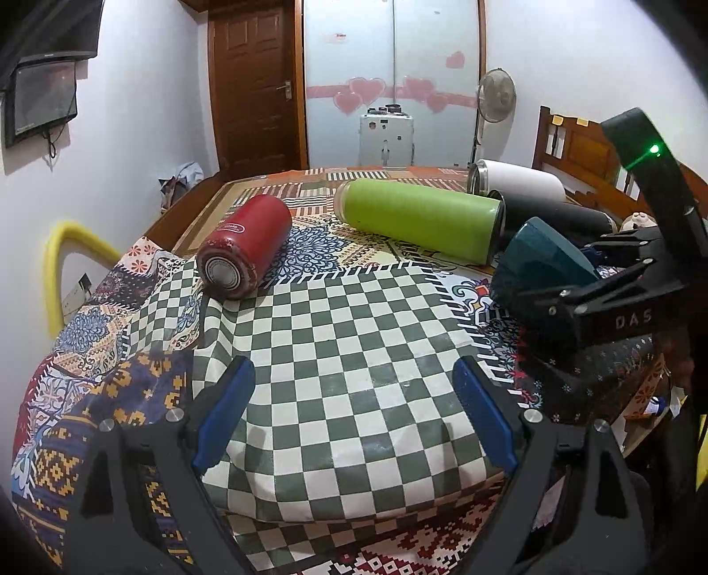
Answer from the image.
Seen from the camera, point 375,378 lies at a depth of 151mm.
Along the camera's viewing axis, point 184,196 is 749mm out.
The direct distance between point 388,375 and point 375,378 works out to 8mm.
